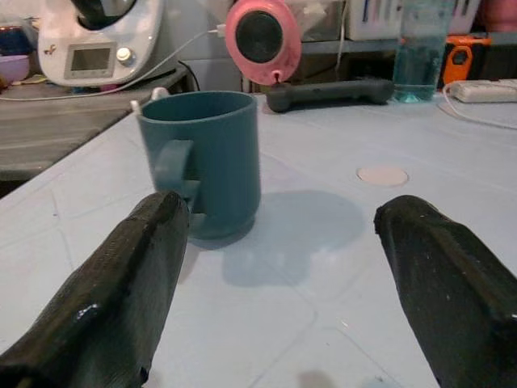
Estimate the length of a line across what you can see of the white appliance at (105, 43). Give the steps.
True size ≈ 29.5 cm
Opposite edges: (39, 43), (171, 43)
Apparent size = 171 - 39 = 132 px
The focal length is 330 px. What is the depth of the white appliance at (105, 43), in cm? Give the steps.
Distance from the camera = focal length × true size / apparent size = 330 × 29.5 / 132 = 73.8 cm
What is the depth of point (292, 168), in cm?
33.5
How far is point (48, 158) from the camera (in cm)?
39.9
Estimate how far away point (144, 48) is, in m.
0.698
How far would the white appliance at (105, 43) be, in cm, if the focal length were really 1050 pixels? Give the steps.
Distance from the camera = focal length × true size / apparent size = 1050 × 29.5 / 132 = 234.7 cm
